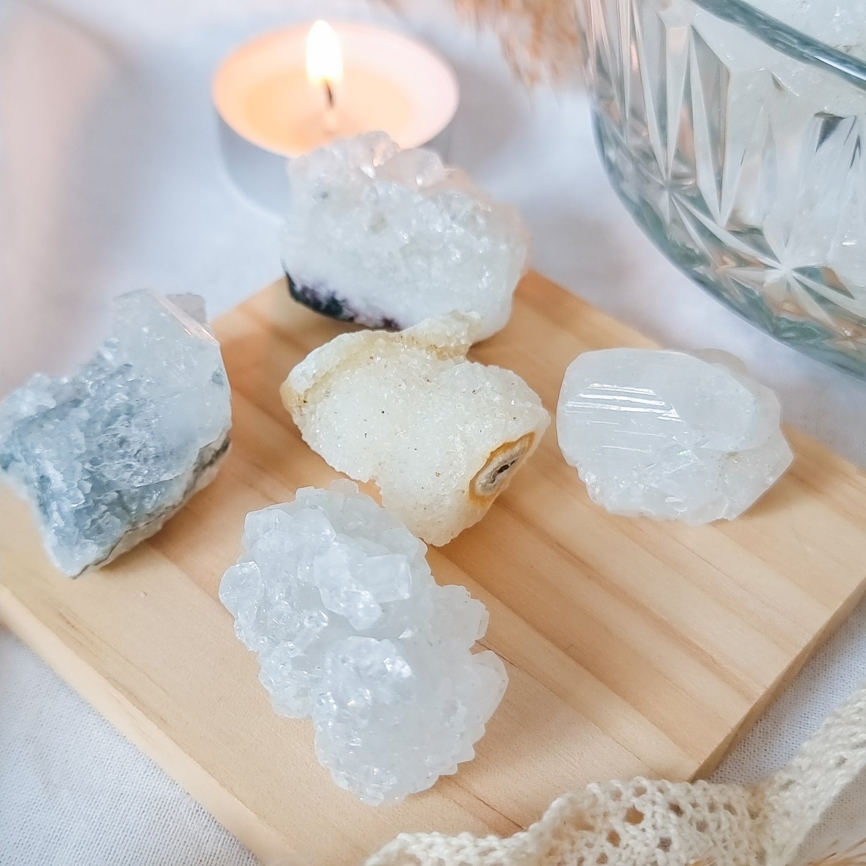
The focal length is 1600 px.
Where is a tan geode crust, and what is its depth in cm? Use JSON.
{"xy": [418, 419], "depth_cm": 19.6}
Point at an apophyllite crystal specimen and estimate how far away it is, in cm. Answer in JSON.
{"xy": [363, 642], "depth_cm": 17.3}
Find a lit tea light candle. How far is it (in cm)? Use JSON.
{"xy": [336, 87], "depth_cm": 26.1}
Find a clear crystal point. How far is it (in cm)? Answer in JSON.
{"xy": [669, 434], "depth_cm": 19.9}
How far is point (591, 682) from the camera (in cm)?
18.8
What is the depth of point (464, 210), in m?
0.215
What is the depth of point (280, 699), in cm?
17.9
